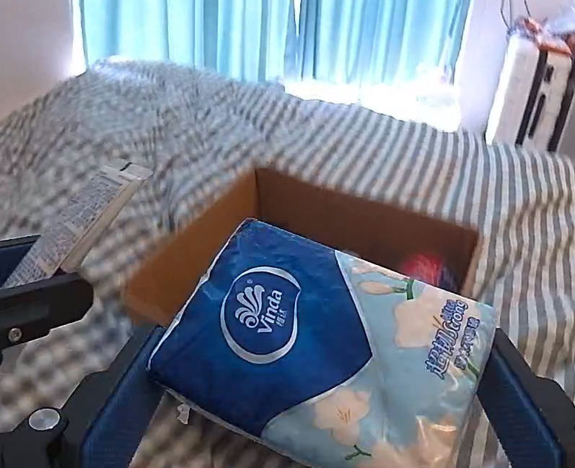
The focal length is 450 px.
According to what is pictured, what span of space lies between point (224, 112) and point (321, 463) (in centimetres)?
71.7

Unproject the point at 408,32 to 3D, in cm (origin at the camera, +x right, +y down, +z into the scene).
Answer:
(66.0, -111.7, 222.3)

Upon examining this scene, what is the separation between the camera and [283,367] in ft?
0.32

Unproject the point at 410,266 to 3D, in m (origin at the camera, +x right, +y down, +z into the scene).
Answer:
(0.100, 0.027, 0.354)

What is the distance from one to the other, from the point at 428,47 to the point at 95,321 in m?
2.38

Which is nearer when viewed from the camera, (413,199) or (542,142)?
(413,199)

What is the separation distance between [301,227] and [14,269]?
30.1cm

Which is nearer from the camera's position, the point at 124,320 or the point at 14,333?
the point at 14,333

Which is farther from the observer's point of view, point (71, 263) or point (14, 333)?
point (71, 263)

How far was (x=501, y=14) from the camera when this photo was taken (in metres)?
1.88

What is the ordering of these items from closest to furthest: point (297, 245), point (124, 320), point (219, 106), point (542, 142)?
point (297, 245), point (124, 320), point (219, 106), point (542, 142)

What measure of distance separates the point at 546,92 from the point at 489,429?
5.987 ft

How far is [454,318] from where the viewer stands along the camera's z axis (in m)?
0.10

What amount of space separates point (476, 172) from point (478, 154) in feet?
0.23

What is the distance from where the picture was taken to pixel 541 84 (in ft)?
5.33

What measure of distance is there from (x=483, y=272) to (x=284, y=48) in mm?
2220

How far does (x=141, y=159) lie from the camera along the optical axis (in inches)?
22.25

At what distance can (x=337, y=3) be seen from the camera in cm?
224.8

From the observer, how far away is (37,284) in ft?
0.45

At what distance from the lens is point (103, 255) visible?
16.04 inches

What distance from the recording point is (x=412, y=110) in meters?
1.73

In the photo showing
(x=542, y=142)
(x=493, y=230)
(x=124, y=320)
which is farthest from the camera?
(x=542, y=142)

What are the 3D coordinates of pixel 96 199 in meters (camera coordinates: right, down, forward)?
(-0.075, -0.012, 0.162)
